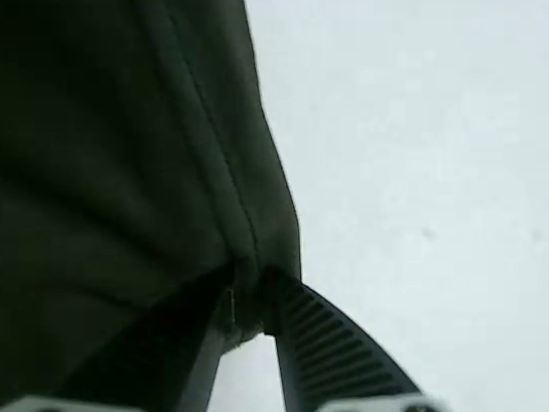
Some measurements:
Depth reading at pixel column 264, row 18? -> 16.6 centimetres
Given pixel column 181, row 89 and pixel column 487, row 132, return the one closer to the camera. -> pixel column 181, row 89
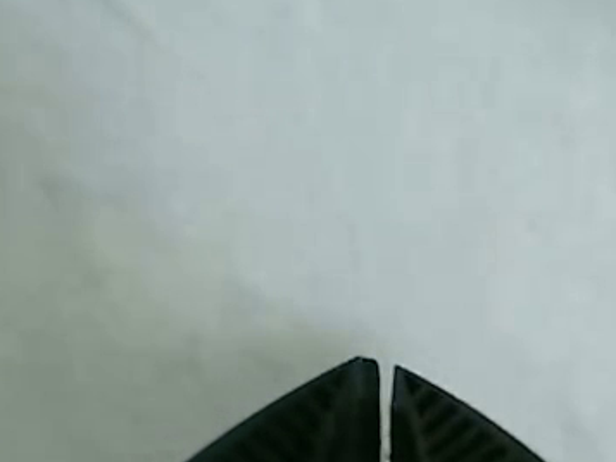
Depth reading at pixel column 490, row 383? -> 13.0 centimetres
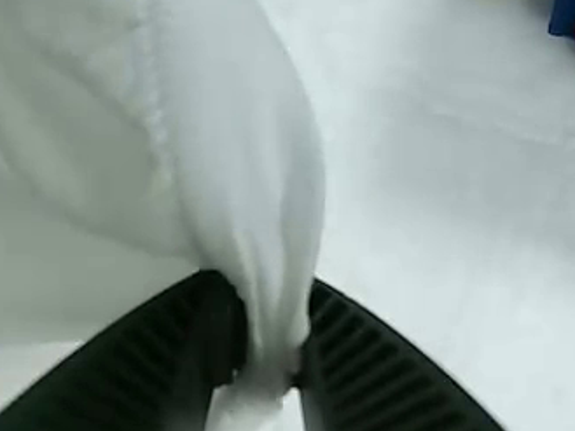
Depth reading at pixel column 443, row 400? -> 8.4 centimetres
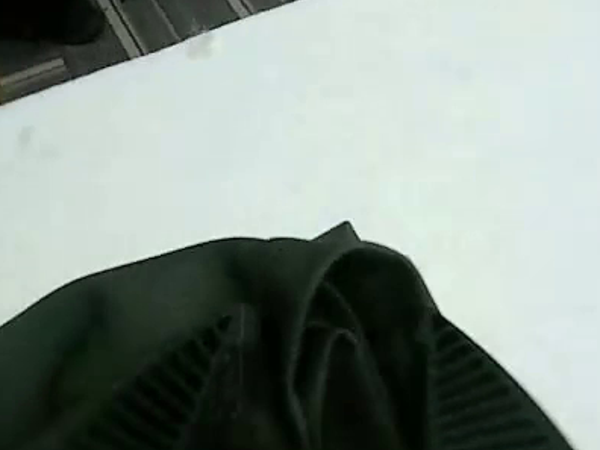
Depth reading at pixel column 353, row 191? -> 25.0 centimetres
